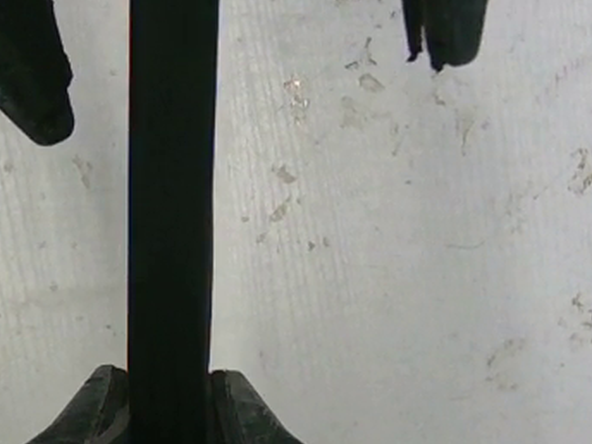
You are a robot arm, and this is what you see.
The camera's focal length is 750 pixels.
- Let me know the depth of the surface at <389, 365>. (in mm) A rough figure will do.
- The depth is 340 mm.
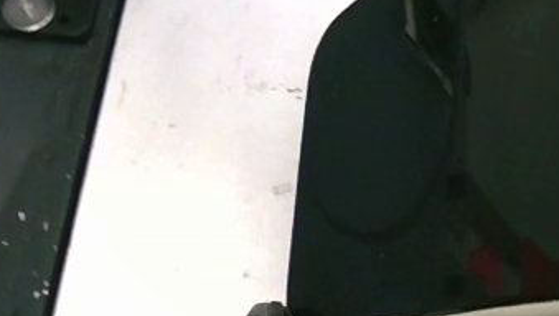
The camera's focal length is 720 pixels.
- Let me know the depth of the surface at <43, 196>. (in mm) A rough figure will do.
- The depth is 401 mm.
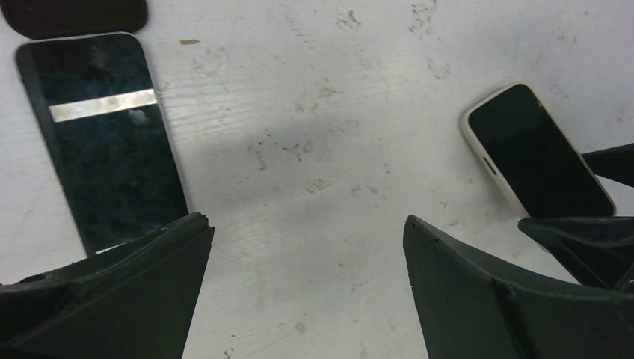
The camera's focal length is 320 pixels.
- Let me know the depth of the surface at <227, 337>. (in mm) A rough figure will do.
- The depth is 258 mm.
